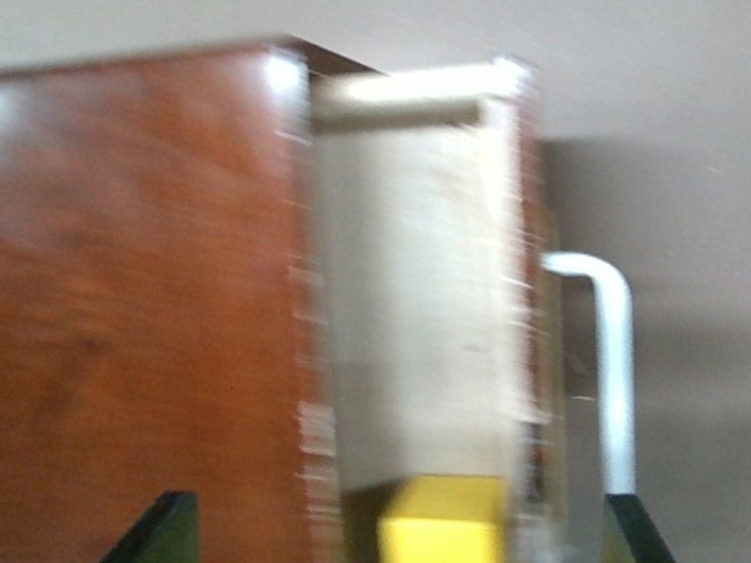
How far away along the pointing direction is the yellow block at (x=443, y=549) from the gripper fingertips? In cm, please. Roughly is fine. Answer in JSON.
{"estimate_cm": 11}
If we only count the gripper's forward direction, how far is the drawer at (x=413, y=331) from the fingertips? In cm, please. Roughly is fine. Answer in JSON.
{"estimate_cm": 16}
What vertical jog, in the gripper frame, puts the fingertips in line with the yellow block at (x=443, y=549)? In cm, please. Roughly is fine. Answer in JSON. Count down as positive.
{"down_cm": 7}
